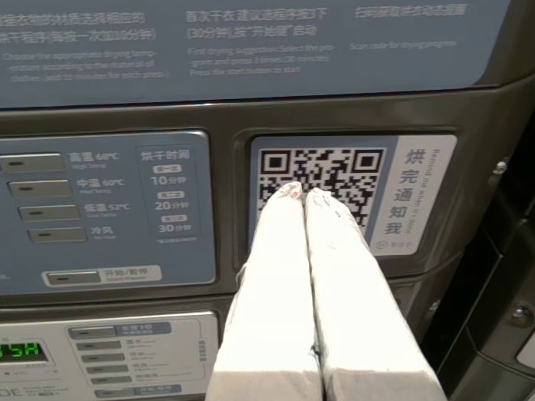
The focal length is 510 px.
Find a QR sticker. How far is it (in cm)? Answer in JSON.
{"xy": [333, 169], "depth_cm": 25.1}
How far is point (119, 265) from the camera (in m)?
0.276
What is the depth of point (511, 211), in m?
0.371
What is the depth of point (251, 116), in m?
0.220
